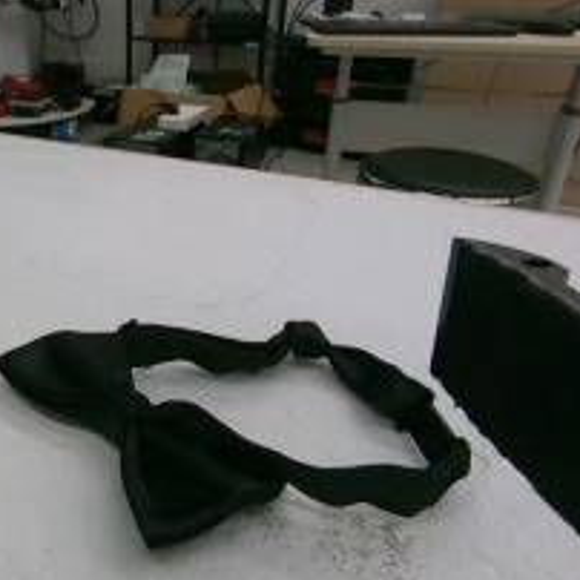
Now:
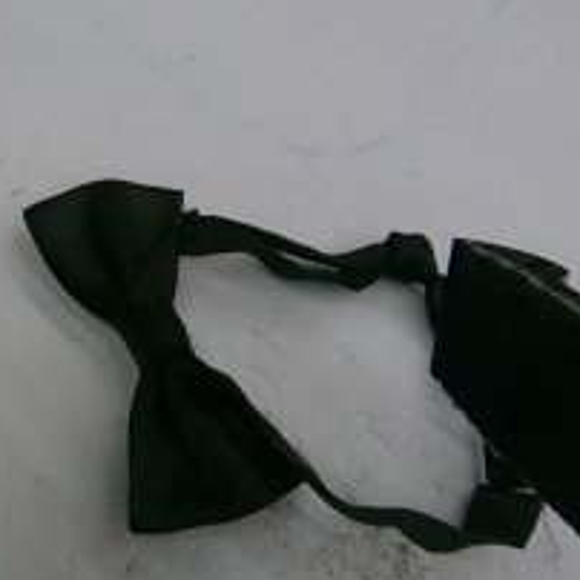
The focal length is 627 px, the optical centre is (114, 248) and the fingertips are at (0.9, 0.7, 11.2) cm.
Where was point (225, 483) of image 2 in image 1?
[216, 485]
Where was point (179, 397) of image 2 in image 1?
[158, 439]
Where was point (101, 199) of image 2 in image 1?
[57, 342]
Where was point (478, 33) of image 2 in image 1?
[304, 230]
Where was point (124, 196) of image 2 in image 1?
[75, 340]
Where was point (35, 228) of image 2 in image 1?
[7, 371]
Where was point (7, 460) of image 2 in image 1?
[16, 538]
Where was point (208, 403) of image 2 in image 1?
[183, 435]
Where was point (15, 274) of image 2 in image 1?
out of view
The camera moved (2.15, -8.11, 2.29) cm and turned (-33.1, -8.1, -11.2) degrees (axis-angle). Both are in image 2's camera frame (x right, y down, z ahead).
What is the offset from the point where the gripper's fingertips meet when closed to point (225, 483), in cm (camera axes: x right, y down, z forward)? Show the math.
In image 1: (216, 485)
Lens distortion: small
Without the rotation = (216, 485) rotated by (33.1, 8.1, 11.2) degrees = (292, 137)
Shift in y = 137 - 483 = -346 px
Pixels from centre = 137 - 248 = -111 px
Depth = (focal length * move down - pixels from centre * move ahead) / shift = (627 * (-8.11) - (-111) * 2.29) / (-346) = (-5084.97 - (-254.19)) / (-346) = -4830.78 / (-346) = 14.0 cm
Right of the camera = (x - centre x) * depth / focal length = (225 - 114) * 14.0 / 627 = 2.5 cm
Down from the camera = (y - centre y) * depth / focal length = (483 - 248) * 14.0 / 627 = 5.2 cm
Offset = (right, down, depth) - fingertips = (2.5, 5.2, 14.0) - (0.9, 0.7, 11.2) = (1.6, 4.5, 2.8) cm
Between the fingers? no
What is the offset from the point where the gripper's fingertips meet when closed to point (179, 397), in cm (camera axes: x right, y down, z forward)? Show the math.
In image 1: (158, 439)
Lens distortion: small
Without the rotation = (158, 439) rotated by (33.1, 8.1, 11.2) degrees = (248, 82)
Shift in y = 82 - 397 = -315 px
Pixels from centre = 82 - 248 = -166 px
Depth = (focal length * move down - pixels from centre * move ahead) / shift = (627 * (-8.11) - (-166) * 2.29) / (-315) = (-5084.97 - (-380.14)) / (-315) = -4704.83 / (-315) = 14.9 cm
Right of the camera = (x - centre x) * depth / focal length = (179 - 114) * 14.9 / 627 = 1.5 cm
Down from the camera = (y - centre y) * depth / focal length = (397 - 248) * 14.9 / 627 = 3.5 cm
Offset = (right, down, depth) - fingertips = (1.5, 3.5, 14.9) - (0.9, 0.7, 11.2) = (0.6, 2.8, 3.7) cm
Between the fingers? no
